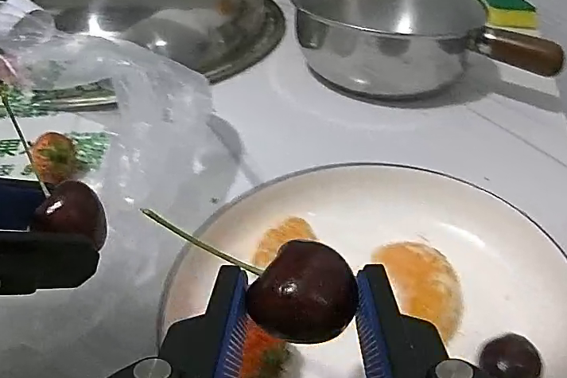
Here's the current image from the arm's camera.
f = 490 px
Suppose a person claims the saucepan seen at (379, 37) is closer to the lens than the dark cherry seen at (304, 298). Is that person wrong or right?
wrong
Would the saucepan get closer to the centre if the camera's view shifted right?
yes
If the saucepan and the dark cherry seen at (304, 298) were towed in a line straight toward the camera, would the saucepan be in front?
no
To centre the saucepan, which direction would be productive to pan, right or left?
right
